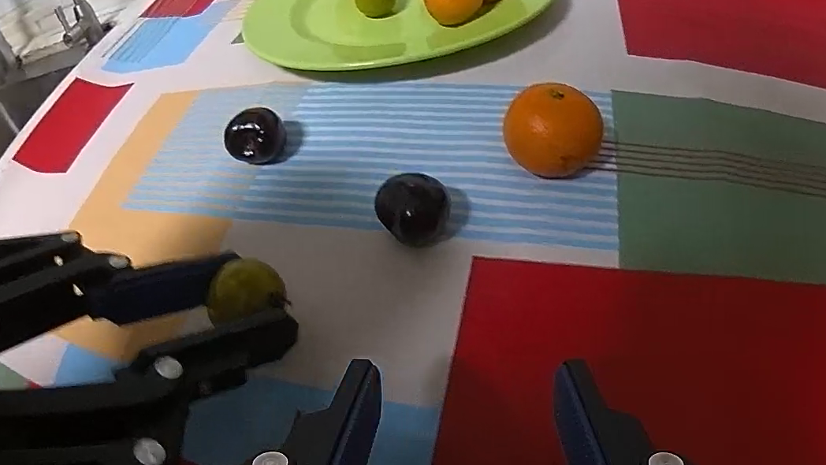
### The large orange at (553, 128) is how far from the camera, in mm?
181 mm

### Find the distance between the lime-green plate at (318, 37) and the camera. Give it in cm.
28.2 cm

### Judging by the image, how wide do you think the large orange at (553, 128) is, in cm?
4.1 cm

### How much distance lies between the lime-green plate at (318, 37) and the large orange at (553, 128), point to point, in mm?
185 mm

